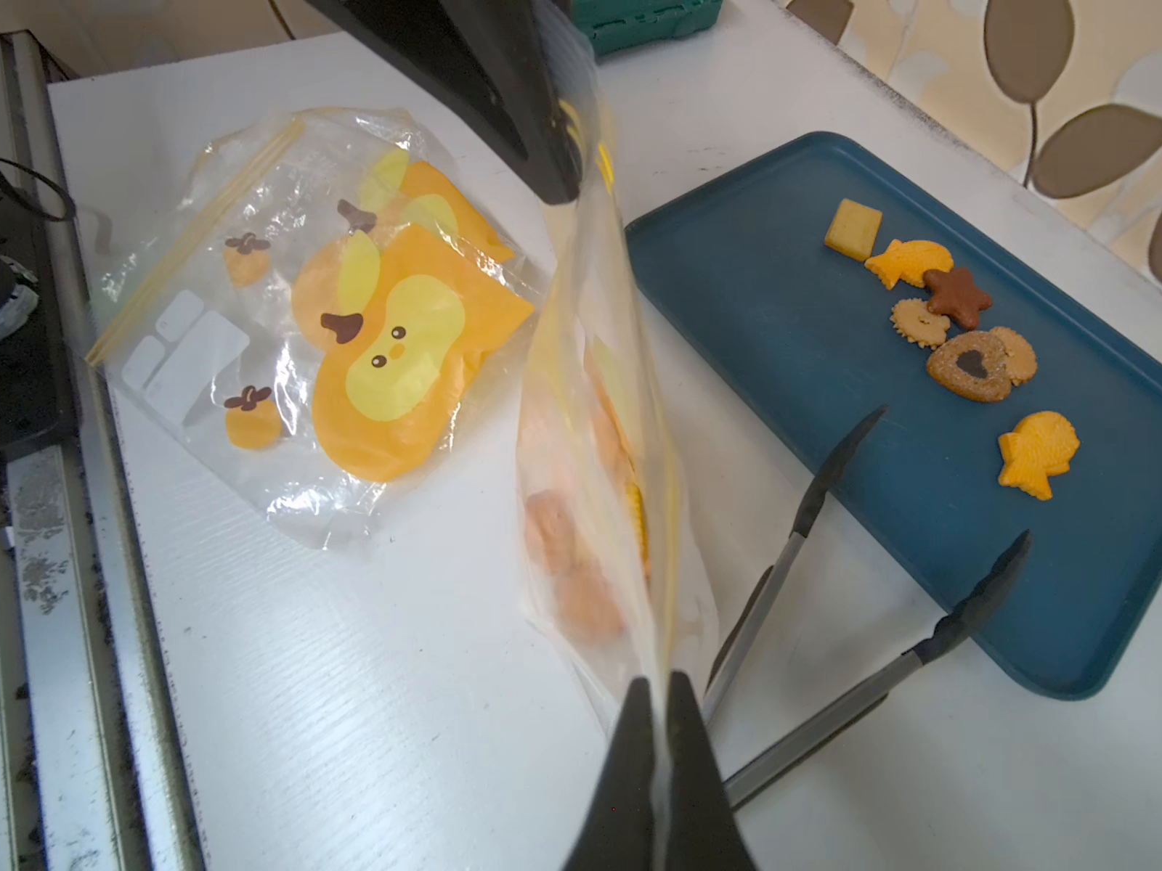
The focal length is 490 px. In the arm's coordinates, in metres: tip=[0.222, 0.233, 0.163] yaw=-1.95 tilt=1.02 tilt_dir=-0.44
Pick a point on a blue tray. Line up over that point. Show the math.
Blue tray: pixel (782, 310)
Going straight down, the gripper lands at: (614, 732)
Gap right in the image ≈ 0.107 m
Gap up in the image ≈ 0.247 m
Image right, in the arm's axes = (cos(yaw), sin(yaw)) = (cos(-1.95), sin(-1.95)) = (-0.370, -0.929)
Image up, in the arm's axes = (-sin(yaw), cos(yaw)) = (0.929, -0.370)
Move = gap right · image right + gap up · image up = 0.107 · (-0.370, -0.929) + 0.247 · (0.929, -0.370) = (0.190, -0.191) m
New position = tip + move = (0.222, 0.233) + (0.190, -0.191) = (0.412, 0.042) m
Length of the move = √(0.190² + (-0.191)²) = 0.269 m
Lined up to begin with (within 0.02 m)? 0.269 ≥ 0.02, so no
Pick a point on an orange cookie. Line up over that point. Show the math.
Orange cookie: pixel (1039, 448)
Going straight down, the gripper lands at: (614, 732)
Gap right in the image ≈ 0.256 m
Gap up in the image ≈ 0.146 m
Image right, in the arm's axes = (cos(yaw), sin(yaw)) = (cos(-1.95), sin(-1.95)) = (-0.370, -0.929)
Image up, in the arm's axes = (-sin(yaw), cos(yaw)) = (0.929, -0.370)
Move = gap right · image right + gap up · image up = 0.256 · (-0.370, -0.929) + 0.146 · (0.929, -0.370) = (0.041, -0.292) m
New position = tip + move = (0.222, 0.233) + (0.041, -0.292) = (0.263, -0.059) m
Length of the move = √(0.041² + (-0.292)²) = 0.295 m
Lined up to begin with (within 0.02 m)? 0.295 ≥ 0.02, so no
